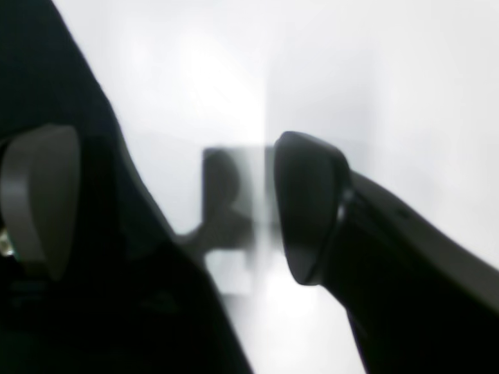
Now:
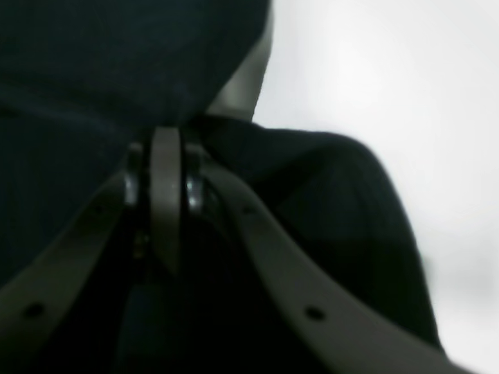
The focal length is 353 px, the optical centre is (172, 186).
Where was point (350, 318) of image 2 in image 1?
on the gripper
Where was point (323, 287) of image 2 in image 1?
on the gripper
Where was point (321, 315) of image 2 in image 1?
on the gripper
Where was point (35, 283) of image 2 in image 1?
on the gripper
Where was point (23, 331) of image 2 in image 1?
on the gripper
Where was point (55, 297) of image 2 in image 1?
on the gripper
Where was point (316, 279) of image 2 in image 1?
on the gripper
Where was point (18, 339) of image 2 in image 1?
on the gripper
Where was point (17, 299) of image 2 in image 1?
on the gripper
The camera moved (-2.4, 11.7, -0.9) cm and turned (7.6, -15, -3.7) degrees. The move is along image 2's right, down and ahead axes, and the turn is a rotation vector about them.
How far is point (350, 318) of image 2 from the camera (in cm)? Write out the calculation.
Match in image 1: it moves with the camera, so can't triangulate
Estimated depth ≈ 5.6 cm
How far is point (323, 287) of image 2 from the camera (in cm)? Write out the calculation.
Match in image 1: it moves with the camera, so can't triangulate
Estimated depth ≈ 6.3 cm
